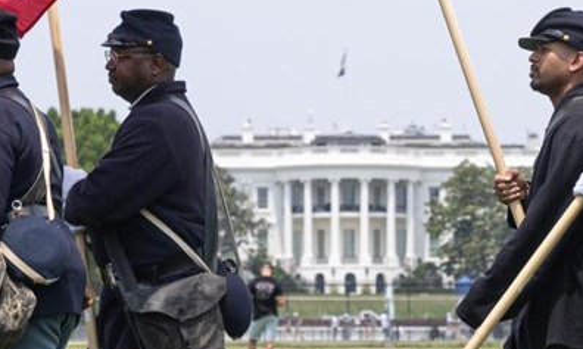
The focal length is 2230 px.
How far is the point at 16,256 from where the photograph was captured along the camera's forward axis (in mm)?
7992

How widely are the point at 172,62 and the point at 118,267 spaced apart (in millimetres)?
918

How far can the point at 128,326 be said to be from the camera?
8671 millimetres

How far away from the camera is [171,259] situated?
8745 millimetres

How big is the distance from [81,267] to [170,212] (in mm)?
572

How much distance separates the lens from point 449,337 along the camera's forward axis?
2620 inches

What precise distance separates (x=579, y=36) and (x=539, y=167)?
1.85 ft

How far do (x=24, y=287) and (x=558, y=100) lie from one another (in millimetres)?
2335

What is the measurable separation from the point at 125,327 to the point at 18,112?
1.02 metres

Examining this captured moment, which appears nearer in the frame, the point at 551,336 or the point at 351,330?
the point at 551,336

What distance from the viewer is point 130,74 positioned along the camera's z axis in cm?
903

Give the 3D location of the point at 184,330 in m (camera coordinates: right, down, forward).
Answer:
(-0.41, 0.60, 8.59)

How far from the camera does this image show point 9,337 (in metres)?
7.91

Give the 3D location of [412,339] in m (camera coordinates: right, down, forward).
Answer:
(3.65, 4.96, 67.09)

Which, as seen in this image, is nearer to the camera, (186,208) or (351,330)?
(186,208)

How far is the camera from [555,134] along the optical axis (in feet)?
28.4

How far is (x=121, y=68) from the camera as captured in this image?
9.04 meters

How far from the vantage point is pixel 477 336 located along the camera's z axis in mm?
8285

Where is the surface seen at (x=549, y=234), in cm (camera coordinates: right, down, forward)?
(97, 23, 836)

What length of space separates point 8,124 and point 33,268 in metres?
0.54
